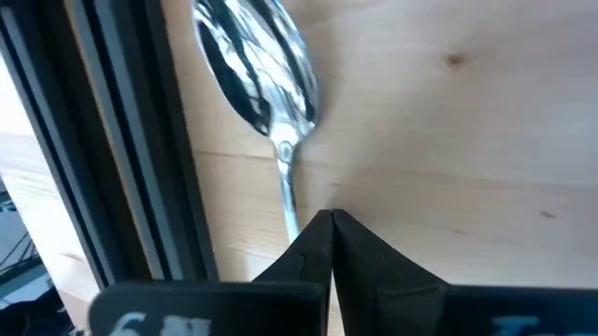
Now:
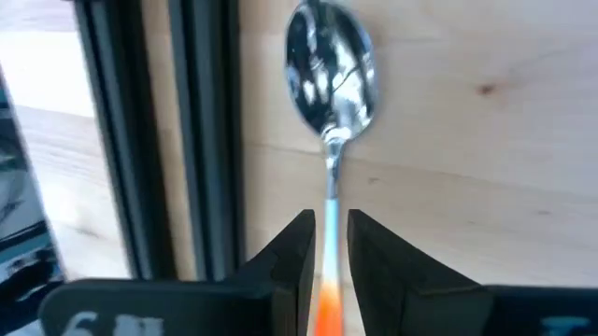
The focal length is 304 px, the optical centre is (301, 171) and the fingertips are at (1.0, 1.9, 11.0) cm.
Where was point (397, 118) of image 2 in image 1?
[350, 106]
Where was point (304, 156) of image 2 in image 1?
[255, 162]
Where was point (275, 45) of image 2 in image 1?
[193, 37]
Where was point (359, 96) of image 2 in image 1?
[291, 82]
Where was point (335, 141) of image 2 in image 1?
[284, 141]
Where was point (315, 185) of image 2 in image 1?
[273, 196]
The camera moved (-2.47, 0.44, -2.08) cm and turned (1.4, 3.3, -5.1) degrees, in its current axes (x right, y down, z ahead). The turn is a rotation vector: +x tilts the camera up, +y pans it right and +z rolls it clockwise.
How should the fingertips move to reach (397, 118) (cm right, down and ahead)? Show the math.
Same point in image 1: (350, 106)
Lens distortion: small
Corrected for the turn = (350, 106) rotated by (-1.4, -3.3, 5.1) degrees = (337, 118)
Shift in x = 337 - 397 = -60 px
Pixels from centre = 337 - 301 = 36 px
Depth = (focal length * move right - pixels from centre * move ahead) / shift = (304 * (-2.47) - 36 * (-2.08)) / (-60) = (-750.88 - (-74.88)) / (-60) = -676 / (-60) = 11.3 cm
Right of the camera = (x - centre x) * depth / focal length = (397 - 301) * 11.3 / 304 = 3.6 cm
Down from the camera = (y - centre y) * depth / focal length = (118 - 171) * 11.3 / 304 = -2.0 cm
Offset = (right, down, depth) - fingertips = (3.6, -2.0, 11.3) - (1.0, 1.9, 11.0) = (2.6, -3.9, 0.3) cm
Between the fingers? no
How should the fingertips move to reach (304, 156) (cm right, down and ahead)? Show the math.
Same point in image 1: (255, 162)
Lens distortion: small
Corrected for the turn = (255, 162) rotated by (-1.4, -3.3, 5.1) degrees = (238, 164)
Shift in x = 238 - 304 = -66 px
Pixels from centre = 238 - 301 = -63 px
Depth = (focal length * move right - pixels from centre * move ahead) / shift = (304 * (-2.47) - (-63) * (-2.08)) / (-66) = (-750.88 - 131.04) / (-66) = -881.92 / (-66) = 13.4 cm
Right of the camera = (x - centre x) * depth / focal length = (304 - 301) * 13.4 / 304 = 0.1 cm
Down from the camera = (y - centre y) * depth / focal length = (156 - 171) * 13.4 / 304 = -0.7 cm
Offset = (right, down, depth) - fingertips = (0.1, -0.7, 13.4) - (1.0, 1.9, 11.0) = (-0.9, -2.6, 2.4) cm
Between the fingers? no
